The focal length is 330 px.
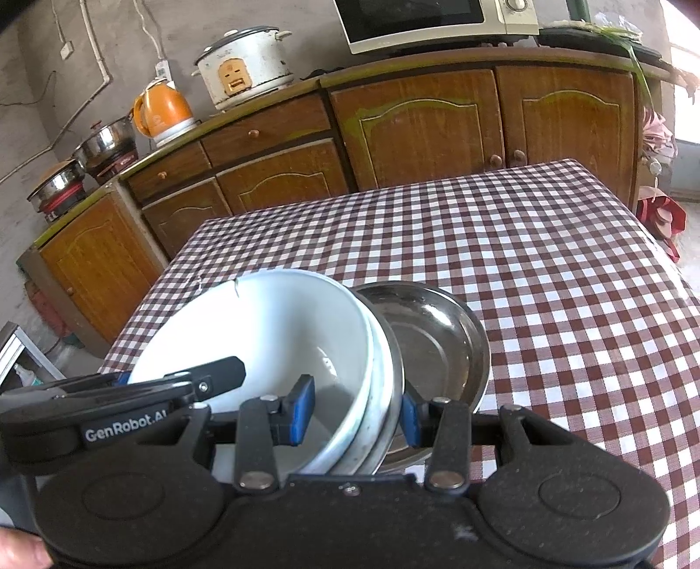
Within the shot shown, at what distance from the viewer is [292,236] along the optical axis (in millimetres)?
560

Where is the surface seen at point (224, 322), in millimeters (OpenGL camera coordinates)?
(-70, -9, -171)

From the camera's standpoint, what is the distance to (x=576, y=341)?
264 millimetres

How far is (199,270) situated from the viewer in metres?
0.58

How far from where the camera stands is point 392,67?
21.68 inches

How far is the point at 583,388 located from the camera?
8.92 inches

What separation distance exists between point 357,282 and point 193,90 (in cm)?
128.4

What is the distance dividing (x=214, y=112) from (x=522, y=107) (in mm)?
1171

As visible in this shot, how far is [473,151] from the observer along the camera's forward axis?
2.129 feet

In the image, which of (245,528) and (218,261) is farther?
(218,261)

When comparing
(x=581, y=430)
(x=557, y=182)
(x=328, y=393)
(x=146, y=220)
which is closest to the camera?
(x=328, y=393)

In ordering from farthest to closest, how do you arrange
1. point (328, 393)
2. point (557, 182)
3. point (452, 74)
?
point (452, 74), point (557, 182), point (328, 393)

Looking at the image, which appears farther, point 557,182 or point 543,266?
point 557,182

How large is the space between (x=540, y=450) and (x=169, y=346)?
0.558 feet

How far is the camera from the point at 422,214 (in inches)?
19.86

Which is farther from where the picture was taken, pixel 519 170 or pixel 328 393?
pixel 519 170

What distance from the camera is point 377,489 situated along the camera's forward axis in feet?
0.18

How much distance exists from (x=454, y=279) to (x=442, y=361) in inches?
5.02

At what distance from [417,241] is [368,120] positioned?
387 mm

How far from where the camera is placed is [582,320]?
278 millimetres

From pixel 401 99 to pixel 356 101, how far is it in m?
0.10

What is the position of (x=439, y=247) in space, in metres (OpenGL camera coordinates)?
(0.121, 0.082, -0.433)

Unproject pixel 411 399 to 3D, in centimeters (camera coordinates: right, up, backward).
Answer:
(2.0, -3.2, -10.7)
